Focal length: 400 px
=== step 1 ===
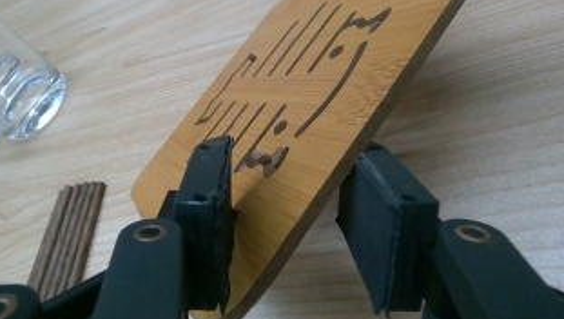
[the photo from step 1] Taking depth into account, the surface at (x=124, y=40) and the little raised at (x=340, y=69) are 9.3 in apart.
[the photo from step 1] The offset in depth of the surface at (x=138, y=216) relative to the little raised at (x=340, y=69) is 3.7 in.
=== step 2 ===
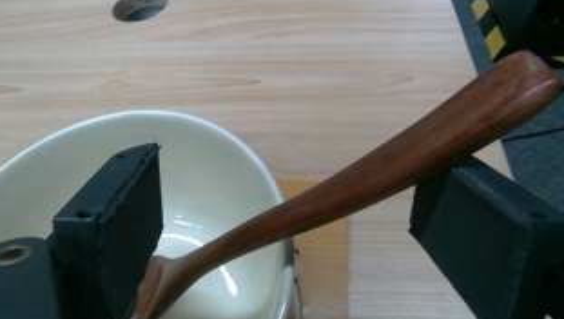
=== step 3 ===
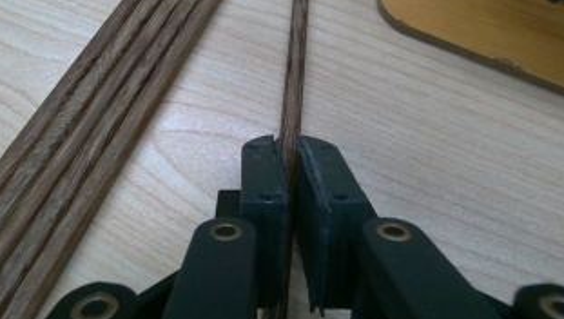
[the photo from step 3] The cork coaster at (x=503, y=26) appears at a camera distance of 5.1 in.
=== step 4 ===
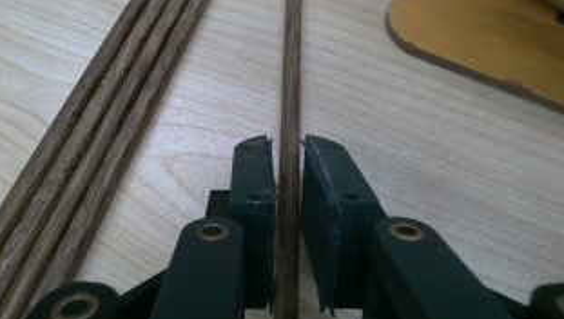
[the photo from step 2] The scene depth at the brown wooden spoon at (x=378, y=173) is 3.2 in.
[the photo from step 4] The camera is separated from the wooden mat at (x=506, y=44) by 5.2 in.
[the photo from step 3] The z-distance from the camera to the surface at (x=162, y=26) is 4.9 in.
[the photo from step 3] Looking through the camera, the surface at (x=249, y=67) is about 5.0 in away.
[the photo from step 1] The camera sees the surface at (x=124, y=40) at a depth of 11.2 in.
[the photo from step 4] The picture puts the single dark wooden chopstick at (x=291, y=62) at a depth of 5.1 in.
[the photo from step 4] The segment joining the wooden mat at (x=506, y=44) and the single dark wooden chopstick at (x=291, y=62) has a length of 2.8 in.
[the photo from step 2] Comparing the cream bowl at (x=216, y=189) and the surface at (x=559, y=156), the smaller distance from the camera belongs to the cream bowl at (x=216, y=189).
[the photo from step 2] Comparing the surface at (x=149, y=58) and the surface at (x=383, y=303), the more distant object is the surface at (x=149, y=58).
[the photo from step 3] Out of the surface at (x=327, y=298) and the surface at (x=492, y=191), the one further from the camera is the surface at (x=492, y=191).
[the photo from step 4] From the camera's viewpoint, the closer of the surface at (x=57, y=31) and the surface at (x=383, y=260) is the surface at (x=383, y=260).
